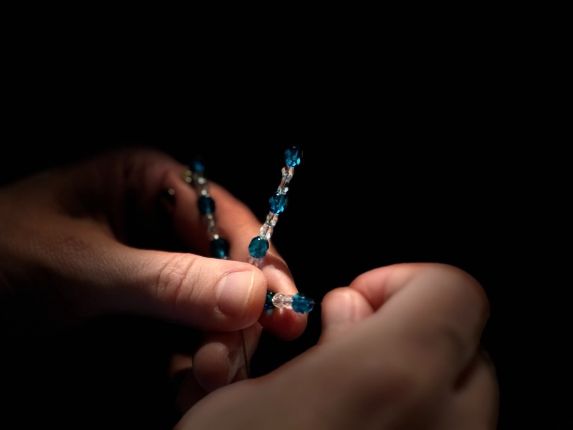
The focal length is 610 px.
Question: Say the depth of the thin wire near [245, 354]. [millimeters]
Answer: Around 238 millimeters.

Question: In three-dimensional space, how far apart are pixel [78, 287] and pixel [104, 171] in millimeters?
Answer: Around 88 millimeters.

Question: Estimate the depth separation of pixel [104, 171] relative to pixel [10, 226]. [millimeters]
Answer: Around 56 millimeters.

